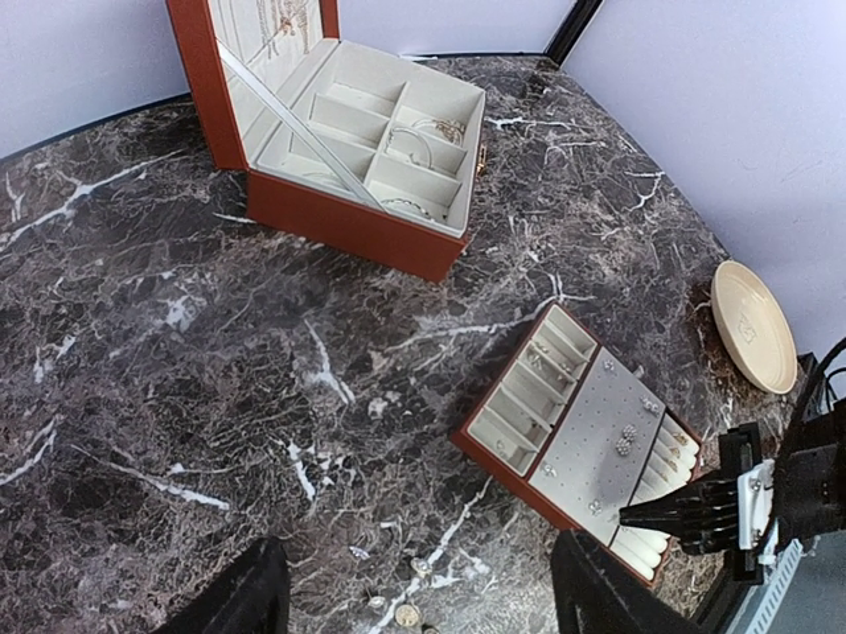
### How far across, left or right, is the jewelry tray located at (569, 429) from the jaws?
Right: 11.7 centimetres.

### Would the jewelry tray located at (569, 429) remain out ahead of the end effector after it moves 50 centimetres forward?
No.

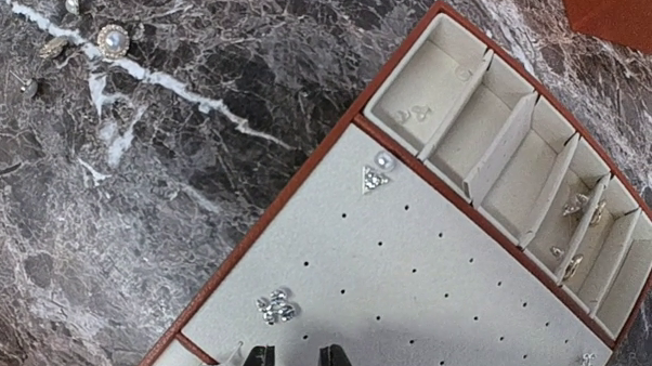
### How far across, left or right, is the sparkly stud located at (114, 39) from the jaws?
Left: 7.7 centimetres.

### Would the sparkly stud located at (114, 39) remain out ahead of the end effector after it moves 4 centimetres forward?
Yes.

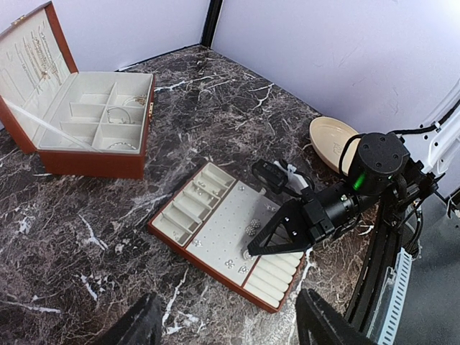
### How far across, left or right, is the jewelry tray located at (202, 223) from the jaws?
Left: 3.4 centimetres.

